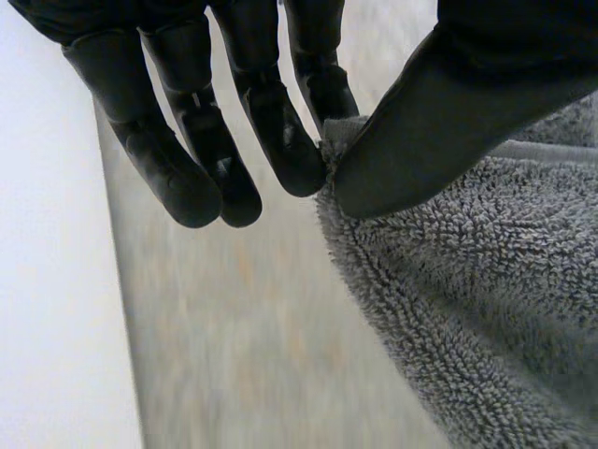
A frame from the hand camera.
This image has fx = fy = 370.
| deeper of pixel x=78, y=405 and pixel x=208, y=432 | pixel x=208, y=432 |
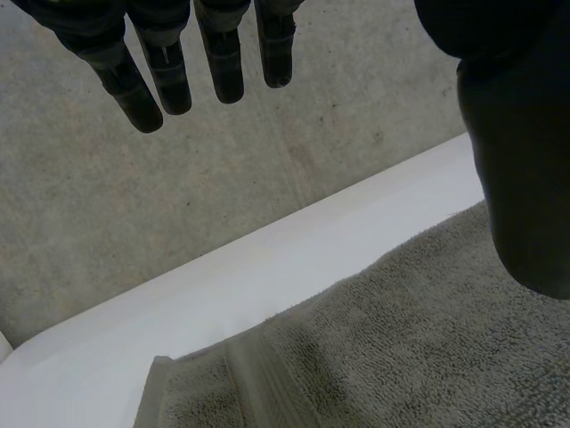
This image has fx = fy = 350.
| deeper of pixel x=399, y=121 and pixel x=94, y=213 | pixel x=399, y=121 |
